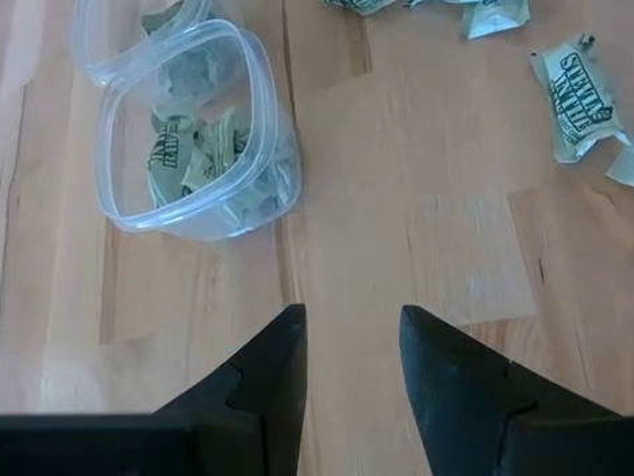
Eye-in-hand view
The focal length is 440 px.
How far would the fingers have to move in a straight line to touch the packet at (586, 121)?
approx. 12.2 centimetres

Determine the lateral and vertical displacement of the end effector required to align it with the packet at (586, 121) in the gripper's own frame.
right by 9.0 centimetres, then up by 4.5 centimetres

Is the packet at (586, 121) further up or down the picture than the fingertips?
up

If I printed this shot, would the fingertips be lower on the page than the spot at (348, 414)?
no

